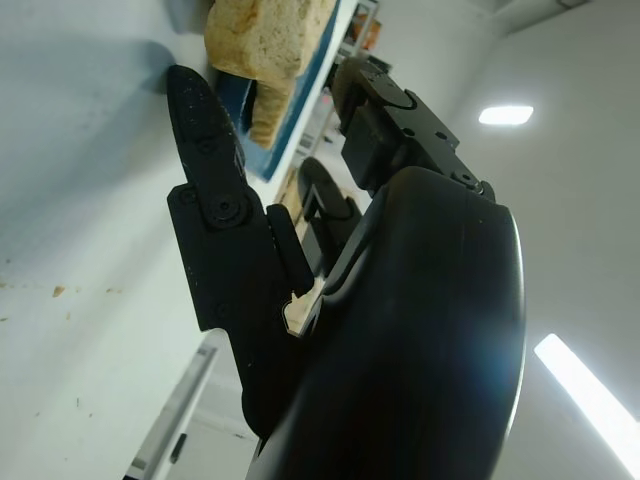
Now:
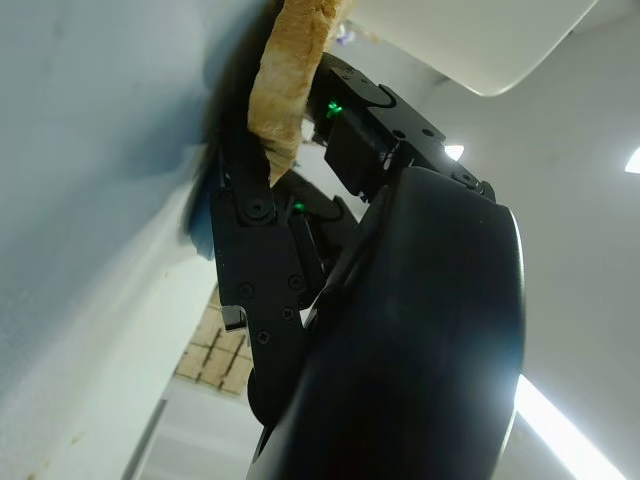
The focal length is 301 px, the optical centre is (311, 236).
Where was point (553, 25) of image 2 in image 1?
out of view
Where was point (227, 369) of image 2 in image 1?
hidden
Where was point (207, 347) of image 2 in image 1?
hidden
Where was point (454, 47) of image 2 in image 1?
out of view
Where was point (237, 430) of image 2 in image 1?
hidden
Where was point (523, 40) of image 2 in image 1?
out of view
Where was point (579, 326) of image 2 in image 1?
out of view
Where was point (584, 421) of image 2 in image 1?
out of view
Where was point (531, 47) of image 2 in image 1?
out of view
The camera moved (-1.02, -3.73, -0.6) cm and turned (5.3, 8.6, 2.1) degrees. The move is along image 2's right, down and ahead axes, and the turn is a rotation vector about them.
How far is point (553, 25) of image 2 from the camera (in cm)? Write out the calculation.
Same point in image 1: out of view, so can't triangulate
Depth ≈ 19.9 cm
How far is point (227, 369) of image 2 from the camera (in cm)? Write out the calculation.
Same point in image 1: hidden, so can't triangulate
Depth ≈ 289.3 cm
